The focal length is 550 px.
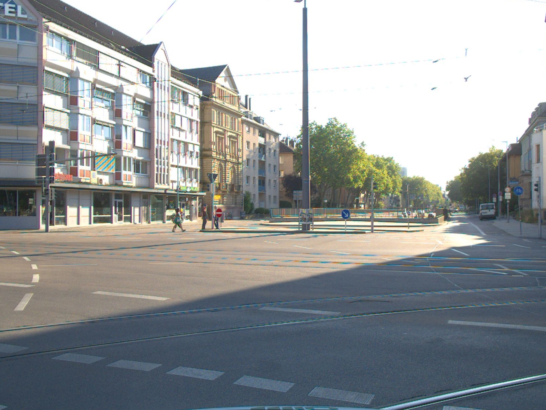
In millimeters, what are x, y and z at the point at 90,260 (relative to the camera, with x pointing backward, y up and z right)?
(-16454, -1587, -5482)

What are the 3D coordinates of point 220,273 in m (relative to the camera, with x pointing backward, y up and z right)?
(-12.87, -1.51, -1.22)

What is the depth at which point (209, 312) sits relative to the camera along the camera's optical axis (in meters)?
8.14

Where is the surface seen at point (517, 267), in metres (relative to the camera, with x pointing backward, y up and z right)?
(-14.63, -1.57, 6.43)

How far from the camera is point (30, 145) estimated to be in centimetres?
4405

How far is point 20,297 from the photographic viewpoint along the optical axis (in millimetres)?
9251

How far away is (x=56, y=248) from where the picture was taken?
71.7 ft

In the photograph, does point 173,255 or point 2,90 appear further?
point 2,90

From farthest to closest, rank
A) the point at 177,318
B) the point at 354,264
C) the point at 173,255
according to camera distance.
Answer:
1. the point at 173,255
2. the point at 354,264
3. the point at 177,318

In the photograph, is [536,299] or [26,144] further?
[26,144]

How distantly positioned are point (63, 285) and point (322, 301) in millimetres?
5063

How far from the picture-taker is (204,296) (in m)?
9.54

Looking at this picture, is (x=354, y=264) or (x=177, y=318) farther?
(x=354, y=264)

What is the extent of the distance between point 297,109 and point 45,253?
19.1 metres

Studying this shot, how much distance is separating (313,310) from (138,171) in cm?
5558

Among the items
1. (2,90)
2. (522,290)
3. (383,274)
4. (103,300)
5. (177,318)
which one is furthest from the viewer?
(2,90)

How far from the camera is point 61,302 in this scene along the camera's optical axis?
8.79 m

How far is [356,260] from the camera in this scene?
1639 cm

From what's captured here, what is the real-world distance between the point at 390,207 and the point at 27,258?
44.4m

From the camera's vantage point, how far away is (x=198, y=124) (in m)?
72.2

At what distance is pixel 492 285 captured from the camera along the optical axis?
11135 mm

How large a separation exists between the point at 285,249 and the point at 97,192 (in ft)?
117

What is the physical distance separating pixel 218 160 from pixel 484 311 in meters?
72.1
